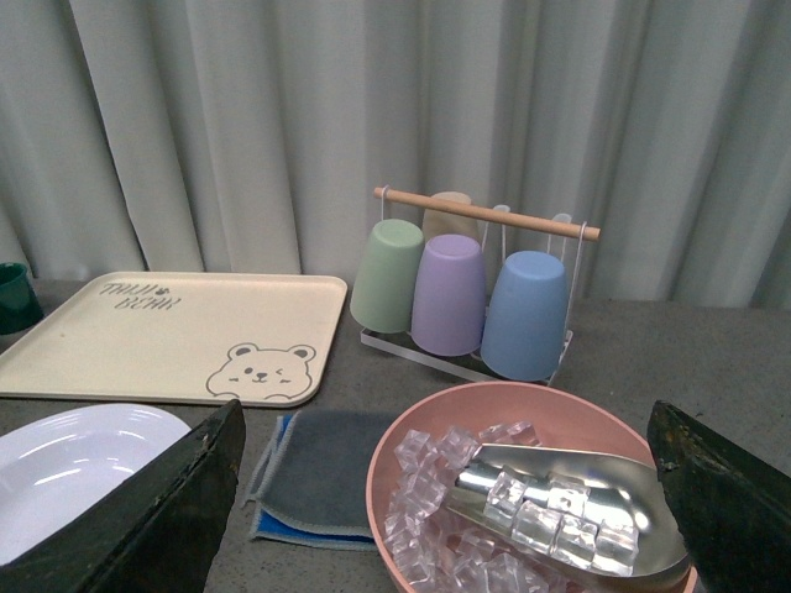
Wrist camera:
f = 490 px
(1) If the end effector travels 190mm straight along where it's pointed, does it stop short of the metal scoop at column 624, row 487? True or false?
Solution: false
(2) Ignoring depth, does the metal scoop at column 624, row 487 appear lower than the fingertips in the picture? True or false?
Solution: true
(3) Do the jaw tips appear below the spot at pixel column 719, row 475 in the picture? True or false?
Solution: false
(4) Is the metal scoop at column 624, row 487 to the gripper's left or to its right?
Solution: right
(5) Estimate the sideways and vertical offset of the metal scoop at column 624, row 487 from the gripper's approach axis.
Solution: 136mm to the right; 186mm down
